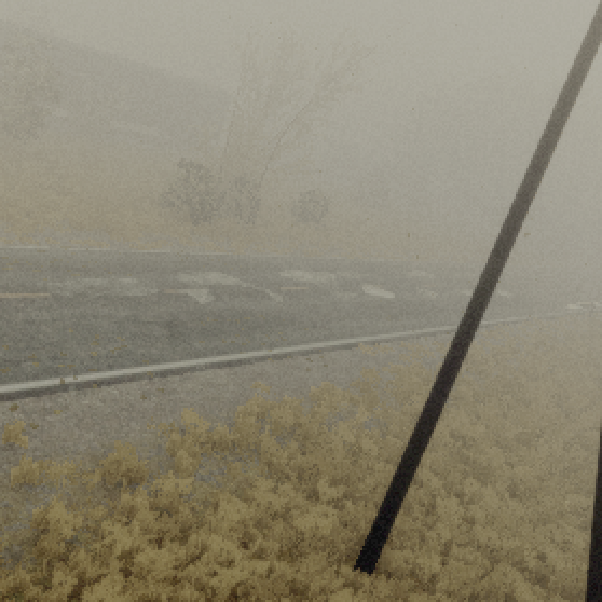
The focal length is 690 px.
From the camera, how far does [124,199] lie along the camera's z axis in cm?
2965

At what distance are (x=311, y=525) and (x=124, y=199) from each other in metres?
21.1

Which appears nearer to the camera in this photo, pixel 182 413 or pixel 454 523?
pixel 454 523

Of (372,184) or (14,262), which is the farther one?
(372,184)

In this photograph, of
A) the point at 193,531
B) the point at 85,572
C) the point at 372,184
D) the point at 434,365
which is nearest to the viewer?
the point at 85,572

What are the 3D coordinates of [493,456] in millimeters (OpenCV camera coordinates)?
(4421, 3387, 16407)

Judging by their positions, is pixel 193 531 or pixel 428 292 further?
pixel 428 292

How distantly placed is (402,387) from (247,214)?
15137 millimetres

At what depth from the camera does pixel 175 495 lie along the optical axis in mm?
11630

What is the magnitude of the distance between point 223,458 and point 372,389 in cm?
628

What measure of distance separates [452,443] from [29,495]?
30.9ft

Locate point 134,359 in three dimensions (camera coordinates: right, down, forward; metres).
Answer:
(-3.56, 1.12, 15.73)

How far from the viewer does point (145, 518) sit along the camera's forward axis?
1118 centimetres

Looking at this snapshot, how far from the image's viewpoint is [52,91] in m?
31.2

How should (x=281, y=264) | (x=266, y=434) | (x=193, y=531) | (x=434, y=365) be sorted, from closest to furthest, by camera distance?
(x=193, y=531), (x=266, y=434), (x=434, y=365), (x=281, y=264)

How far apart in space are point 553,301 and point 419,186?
22434 millimetres

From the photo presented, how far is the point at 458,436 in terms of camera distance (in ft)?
58.6

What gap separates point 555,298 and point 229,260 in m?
23.0

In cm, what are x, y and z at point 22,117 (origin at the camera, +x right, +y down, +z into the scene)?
(-1236, -831, 3056)
